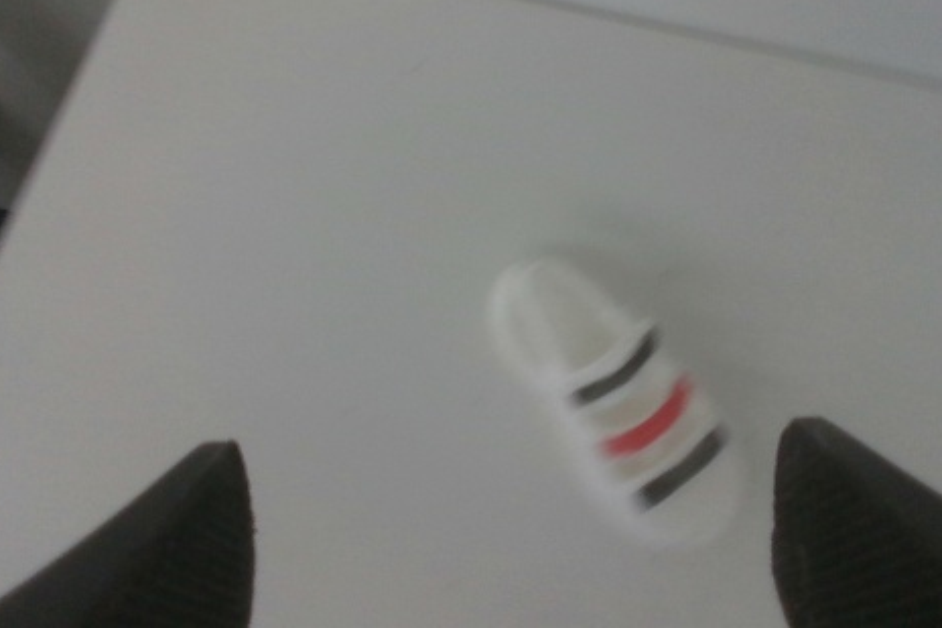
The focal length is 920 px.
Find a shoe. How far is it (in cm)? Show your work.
Location: (624, 401)
Opposite edges: (521, 265), (716, 536)
Size in the image = √((716 - 521)² + (536 - 265)²) = 334 px
Real size ≈ 13.2 cm
Depth = focal length × real size / size in the image = 920 × 13.2 / 334 = 36.4 cm
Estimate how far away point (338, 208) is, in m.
0.409
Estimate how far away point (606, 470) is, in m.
0.349
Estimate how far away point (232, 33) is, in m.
0.440
